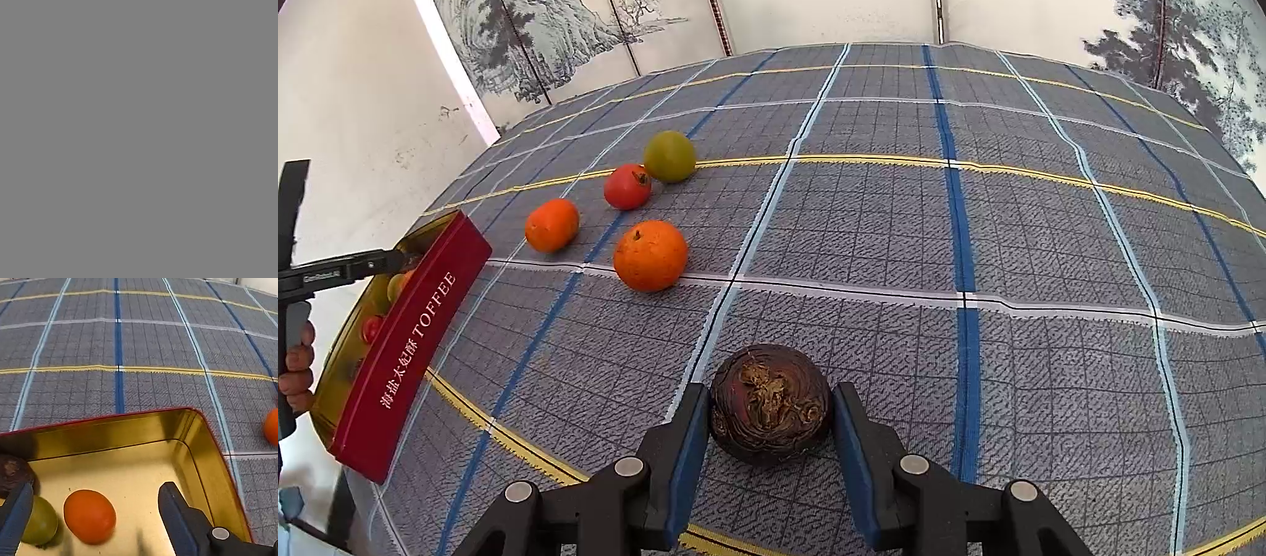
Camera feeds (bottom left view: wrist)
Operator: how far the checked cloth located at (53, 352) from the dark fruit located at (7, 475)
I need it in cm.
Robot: Close to 18.1 cm.
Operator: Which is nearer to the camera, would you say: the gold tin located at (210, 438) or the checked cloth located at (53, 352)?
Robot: That would be the gold tin.
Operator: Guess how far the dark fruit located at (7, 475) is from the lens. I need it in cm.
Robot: Roughly 15.6 cm.
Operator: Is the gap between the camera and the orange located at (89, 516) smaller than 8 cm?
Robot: no
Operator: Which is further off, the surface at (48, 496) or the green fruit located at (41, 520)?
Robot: The surface at (48, 496) is more distant.
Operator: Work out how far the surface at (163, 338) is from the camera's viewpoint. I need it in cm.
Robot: Close to 31.8 cm.
